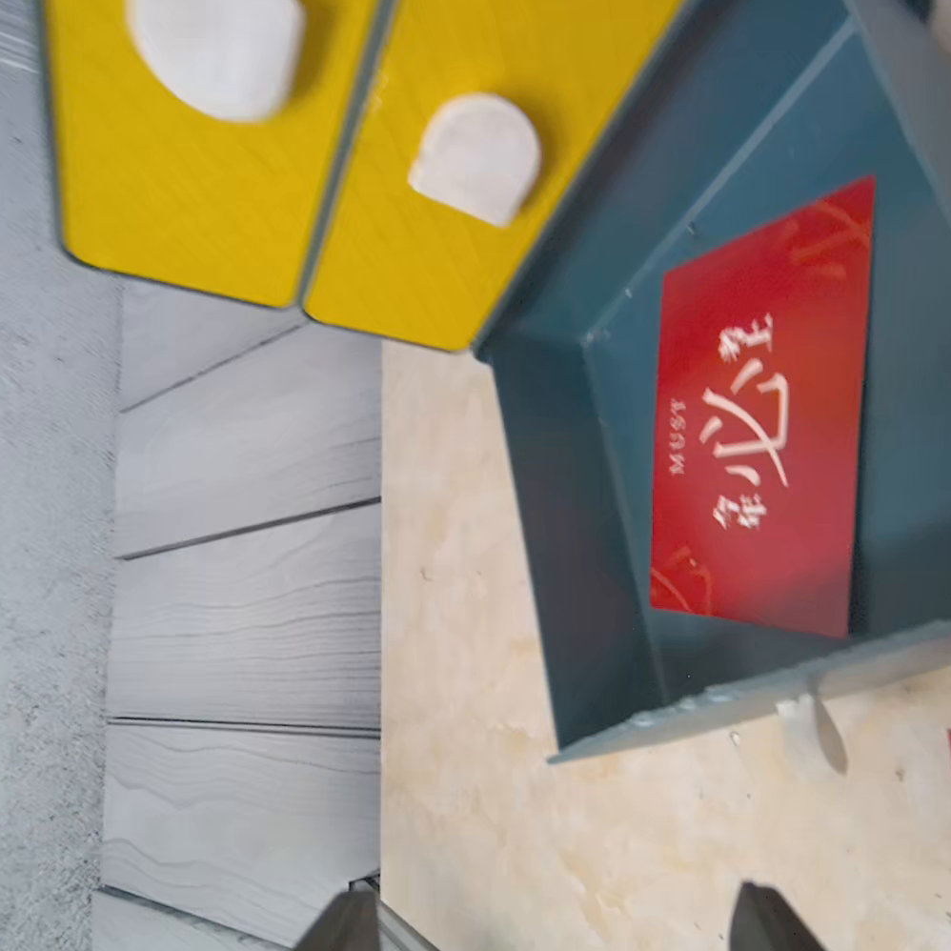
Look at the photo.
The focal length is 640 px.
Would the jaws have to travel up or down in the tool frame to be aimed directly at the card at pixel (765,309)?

up

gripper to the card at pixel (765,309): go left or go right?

right

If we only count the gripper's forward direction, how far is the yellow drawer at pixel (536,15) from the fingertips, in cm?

approx. 15.0 cm

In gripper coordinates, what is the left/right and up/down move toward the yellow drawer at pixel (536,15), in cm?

left: 0.8 cm, up: 12.6 cm

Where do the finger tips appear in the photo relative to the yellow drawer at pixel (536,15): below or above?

below

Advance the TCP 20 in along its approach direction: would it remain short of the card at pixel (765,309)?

nope

